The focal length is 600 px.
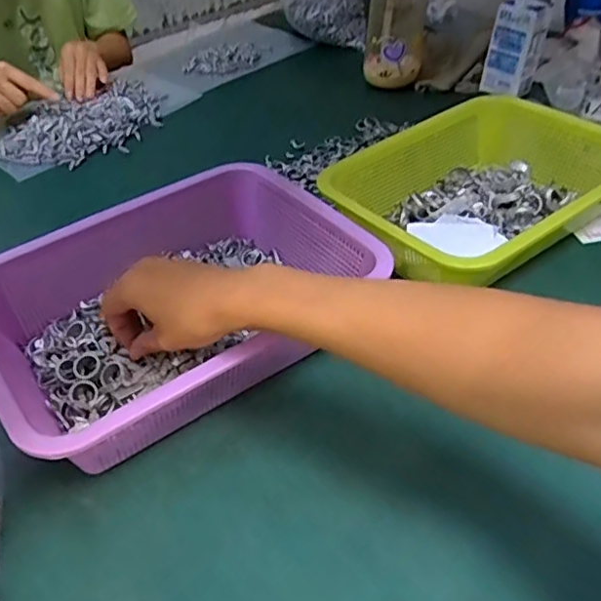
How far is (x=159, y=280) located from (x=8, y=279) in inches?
7.92

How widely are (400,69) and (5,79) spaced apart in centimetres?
54.7

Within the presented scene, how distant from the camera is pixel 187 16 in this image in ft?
7.00

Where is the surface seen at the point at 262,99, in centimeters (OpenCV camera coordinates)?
(-5.8, -29.3, 88.0)

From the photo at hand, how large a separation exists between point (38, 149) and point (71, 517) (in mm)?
553

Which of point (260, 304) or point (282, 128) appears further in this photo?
point (282, 128)

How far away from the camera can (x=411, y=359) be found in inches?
12.11

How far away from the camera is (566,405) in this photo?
27.7cm

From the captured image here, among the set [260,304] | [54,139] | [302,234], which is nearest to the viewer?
[260,304]

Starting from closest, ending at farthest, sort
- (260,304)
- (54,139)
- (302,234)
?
(260,304), (302,234), (54,139)

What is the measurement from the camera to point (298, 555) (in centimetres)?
37.6

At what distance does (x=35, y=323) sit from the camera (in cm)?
50.8

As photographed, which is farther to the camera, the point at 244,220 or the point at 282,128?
the point at 282,128

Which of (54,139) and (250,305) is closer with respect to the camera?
(250,305)

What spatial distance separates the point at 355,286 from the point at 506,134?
450 millimetres

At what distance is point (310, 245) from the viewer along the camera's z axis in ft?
1.76

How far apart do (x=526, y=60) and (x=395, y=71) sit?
0.554 ft

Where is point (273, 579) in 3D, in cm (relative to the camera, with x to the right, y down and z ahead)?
(-1.7, 17.1, 36.2)

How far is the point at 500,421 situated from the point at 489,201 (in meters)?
0.36

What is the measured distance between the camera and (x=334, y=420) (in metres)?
0.45

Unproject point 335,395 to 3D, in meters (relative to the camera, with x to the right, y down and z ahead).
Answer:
(0.025, 0.073, 0.463)

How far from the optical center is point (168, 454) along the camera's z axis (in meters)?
0.42

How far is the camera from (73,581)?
35.7cm
